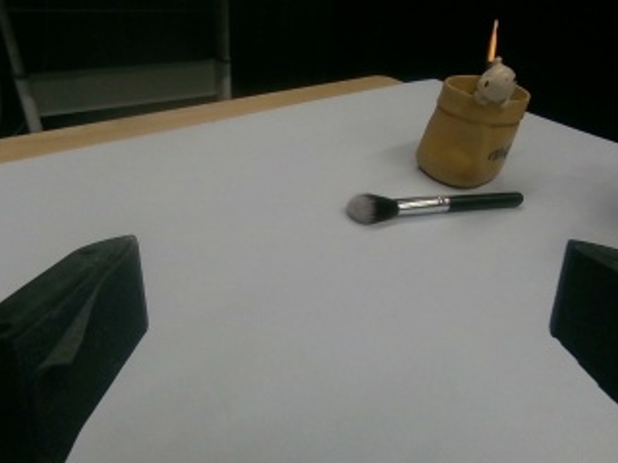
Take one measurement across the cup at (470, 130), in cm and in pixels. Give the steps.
Physical size ≈ 7.0 cm
Opposite edges: (432, 115), (510, 146)
Apparent size = √((510 - 432)² + (146 - 115)²) = 84 px
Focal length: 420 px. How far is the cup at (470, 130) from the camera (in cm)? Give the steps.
Distance = focal length · physical size / apparent size = 420 · 7.0 / 84 = 35.0 cm
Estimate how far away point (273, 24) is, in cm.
173.3
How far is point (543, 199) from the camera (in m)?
0.370
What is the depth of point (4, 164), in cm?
32.7
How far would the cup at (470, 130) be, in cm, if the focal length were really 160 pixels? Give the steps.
Distance = focal length · physical size / apparent size = 160 · 7.0 / 84 = 13.3 cm
